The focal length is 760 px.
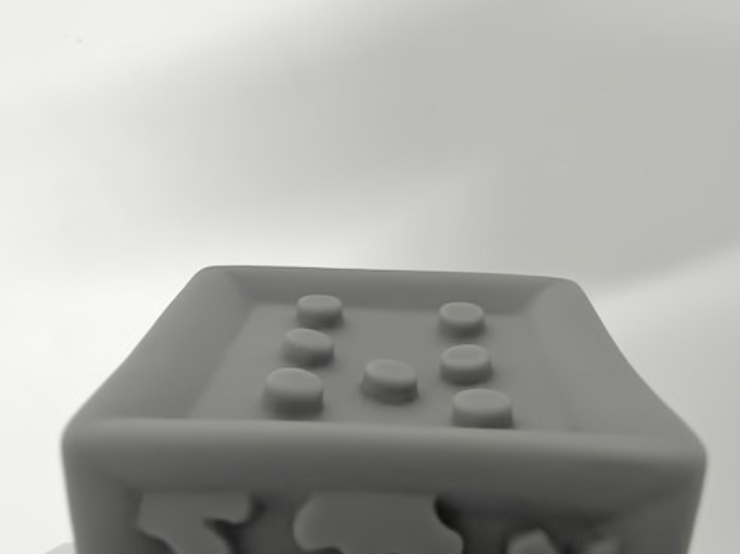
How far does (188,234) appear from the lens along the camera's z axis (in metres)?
0.208

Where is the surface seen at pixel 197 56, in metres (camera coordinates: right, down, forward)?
(-0.043, -0.055, 0.196)

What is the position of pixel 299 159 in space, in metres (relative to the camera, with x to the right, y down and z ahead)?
(-0.018, -0.031, 0.202)

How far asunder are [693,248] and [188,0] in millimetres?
145

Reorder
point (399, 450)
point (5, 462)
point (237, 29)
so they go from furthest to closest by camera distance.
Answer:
point (5, 462) → point (237, 29) → point (399, 450)

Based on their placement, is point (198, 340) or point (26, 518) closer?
point (198, 340)

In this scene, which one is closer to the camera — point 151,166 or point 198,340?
point 198,340

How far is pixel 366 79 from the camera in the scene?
19.6cm

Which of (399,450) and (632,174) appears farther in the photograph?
(632,174)

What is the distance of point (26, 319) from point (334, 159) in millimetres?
98

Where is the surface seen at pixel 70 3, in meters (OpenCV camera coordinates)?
(-0.074, -0.067, 0.194)

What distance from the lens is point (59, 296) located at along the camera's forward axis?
21.5cm

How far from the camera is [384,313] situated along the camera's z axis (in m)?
0.099

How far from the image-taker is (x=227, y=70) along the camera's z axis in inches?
7.74

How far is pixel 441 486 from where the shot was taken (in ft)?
0.227

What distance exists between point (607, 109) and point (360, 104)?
63 mm

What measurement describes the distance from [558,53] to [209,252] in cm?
10.5

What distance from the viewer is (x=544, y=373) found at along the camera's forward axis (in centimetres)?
8.6

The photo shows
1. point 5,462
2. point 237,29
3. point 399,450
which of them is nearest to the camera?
point 399,450

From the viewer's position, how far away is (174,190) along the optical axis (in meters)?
0.205

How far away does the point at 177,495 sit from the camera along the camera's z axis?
0.069 meters

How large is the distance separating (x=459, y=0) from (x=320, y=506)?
15.2cm

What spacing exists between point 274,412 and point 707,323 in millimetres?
169
